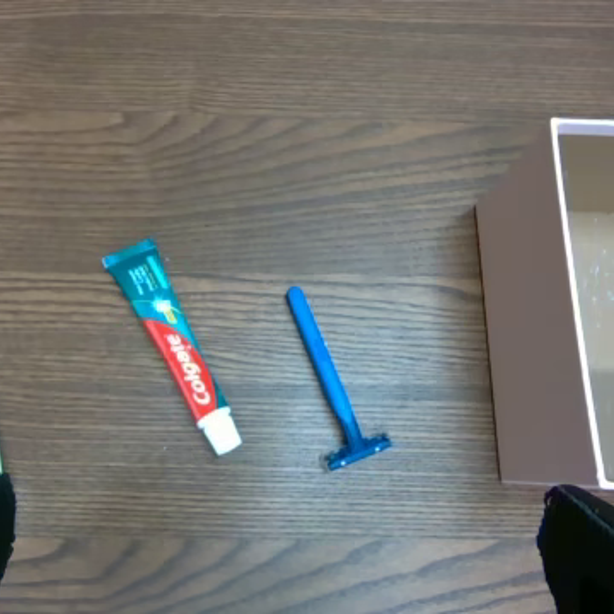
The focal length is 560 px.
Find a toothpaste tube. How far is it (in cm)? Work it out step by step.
Location: (133, 265)
Edge pixels: (126, 248), (227, 451)
Size in pixels = sqrt((227 - 126)^2 + (451 - 248)^2) = 227 px
Actual size: about 14.4 cm
Distance from the camera = focal length * actual size / size in pixels = 560 * 14.4 / 227 = 35.5 cm
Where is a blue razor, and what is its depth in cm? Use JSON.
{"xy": [362, 446], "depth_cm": 32.9}
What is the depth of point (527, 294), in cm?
30.3
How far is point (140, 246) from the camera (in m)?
0.360
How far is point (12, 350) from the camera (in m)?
0.343
